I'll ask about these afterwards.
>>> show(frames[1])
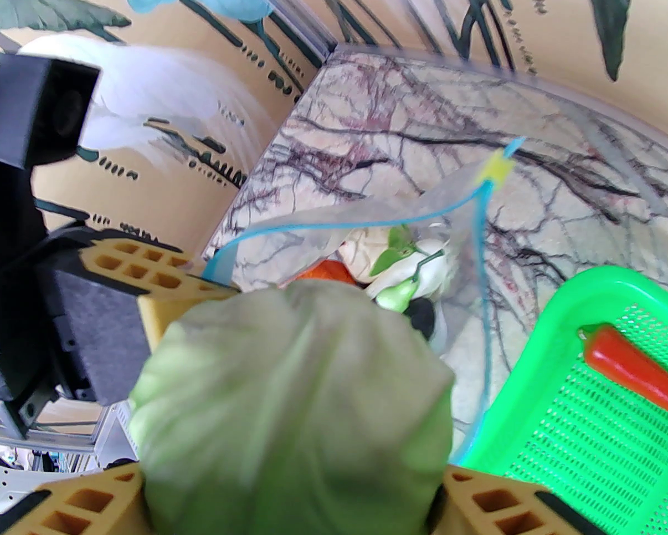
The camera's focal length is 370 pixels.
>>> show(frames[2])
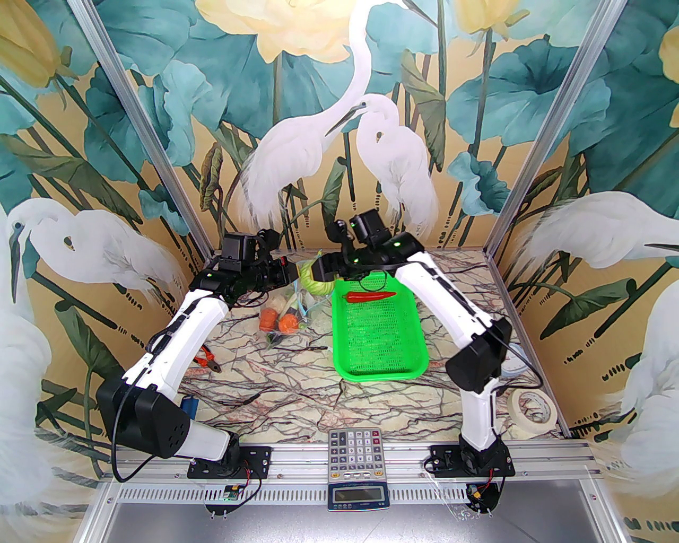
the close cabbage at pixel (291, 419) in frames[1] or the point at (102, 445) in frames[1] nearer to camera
The close cabbage at pixel (291, 419) in frames[1].
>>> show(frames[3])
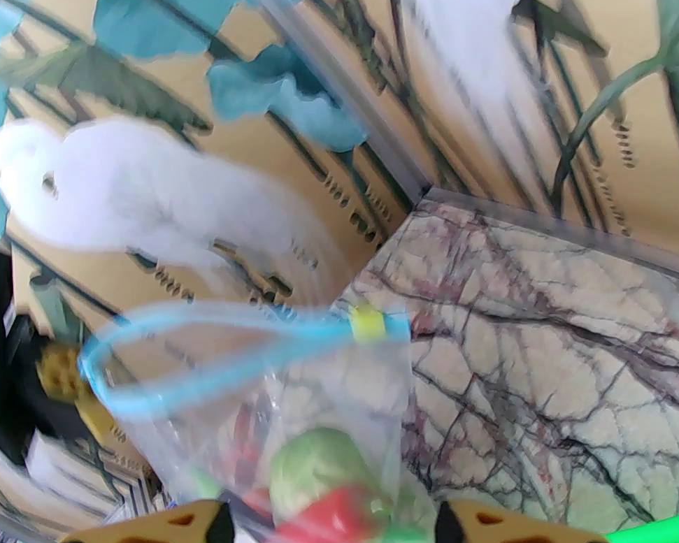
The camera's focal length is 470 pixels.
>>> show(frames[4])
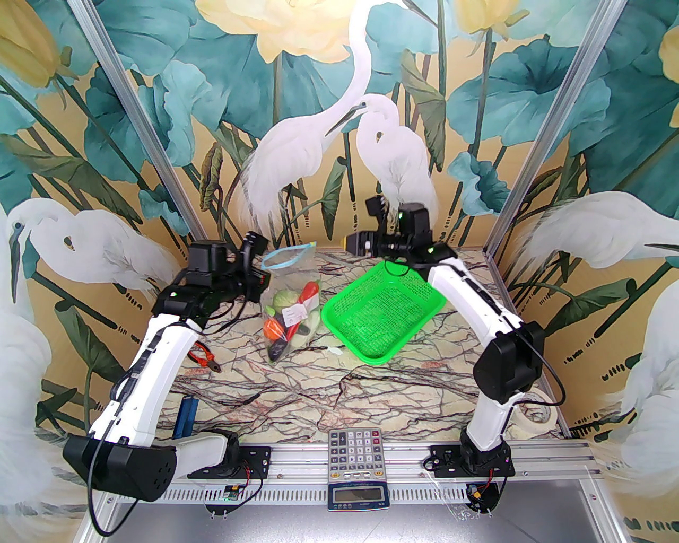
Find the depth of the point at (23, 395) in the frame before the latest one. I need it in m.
0.226m.
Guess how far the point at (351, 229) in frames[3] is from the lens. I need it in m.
0.792m.
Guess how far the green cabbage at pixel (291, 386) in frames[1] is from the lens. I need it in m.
0.070m.
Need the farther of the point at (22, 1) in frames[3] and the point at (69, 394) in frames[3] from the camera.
The point at (22, 1) in frames[3].
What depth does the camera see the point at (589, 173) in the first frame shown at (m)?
0.315m.
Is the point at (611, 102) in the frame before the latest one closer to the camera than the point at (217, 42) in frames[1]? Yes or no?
Yes.
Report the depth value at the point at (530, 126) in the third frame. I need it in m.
0.465m.
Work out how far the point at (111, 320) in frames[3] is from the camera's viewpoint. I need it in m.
0.641m.
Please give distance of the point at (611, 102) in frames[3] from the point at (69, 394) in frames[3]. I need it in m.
0.470m.
